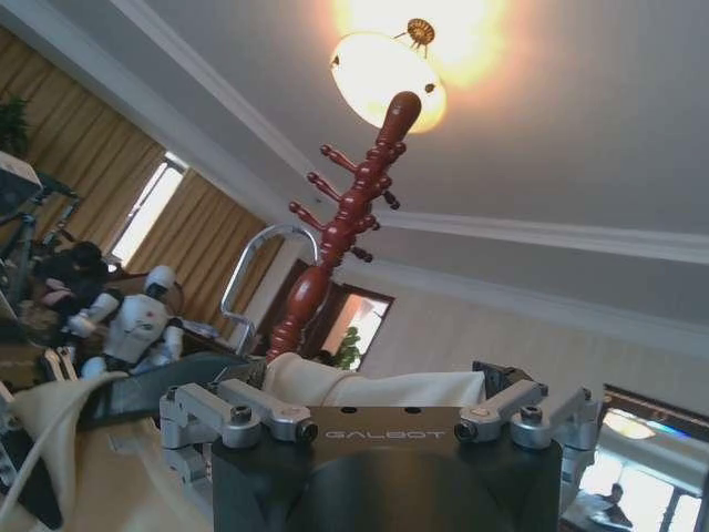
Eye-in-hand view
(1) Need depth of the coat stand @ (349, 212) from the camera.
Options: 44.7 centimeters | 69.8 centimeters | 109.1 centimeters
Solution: 109.1 centimeters
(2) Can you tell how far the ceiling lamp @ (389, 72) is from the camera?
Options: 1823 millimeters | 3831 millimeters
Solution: 1823 millimeters
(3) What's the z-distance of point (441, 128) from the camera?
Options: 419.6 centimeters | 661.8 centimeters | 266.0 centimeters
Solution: 266.0 centimeters
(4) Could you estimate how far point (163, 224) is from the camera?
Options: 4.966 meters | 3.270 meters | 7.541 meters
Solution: 4.966 meters
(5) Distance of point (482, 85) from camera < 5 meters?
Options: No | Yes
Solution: Yes
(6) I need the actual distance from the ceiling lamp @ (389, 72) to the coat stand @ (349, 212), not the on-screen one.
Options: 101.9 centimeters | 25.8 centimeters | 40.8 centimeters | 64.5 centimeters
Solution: 101.9 centimeters
